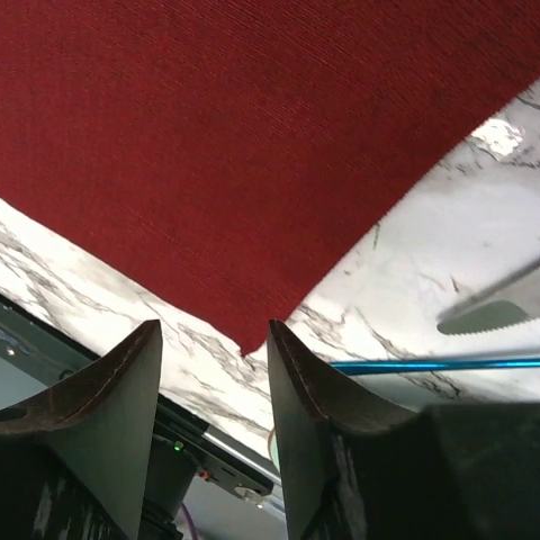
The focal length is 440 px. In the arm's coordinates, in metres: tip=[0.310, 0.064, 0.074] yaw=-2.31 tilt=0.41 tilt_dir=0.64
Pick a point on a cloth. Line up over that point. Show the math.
Cloth: at (214, 145)
Where the gripper would land: (271, 226)
Offset right in the image ~ -0.025 m
Offset up in the image ~ 0.033 m
Image right, in the arm's axes = (cos(yaw), sin(yaw)) = (cos(-2.31), sin(-2.31)) = (-0.674, -0.739)
Image up, in the arm's axes = (-sin(yaw), cos(yaw)) = (0.739, -0.674)
Move = offset right * image right + offset up * image up = -0.025 * (-0.674, -0.739) + 0.033 * (0.739, -0.674) = (0.041, -0.004) m
Target = tip + move = (0.310, 0.064) + (0.041, -0.004) = (0.351, 0.060) m
Length of the move = sqrt(0.041**2 + (-0.004)**2) = 0.041 m
Already lined up (within 0.02 m)? 0.041 >= 0.02, so no
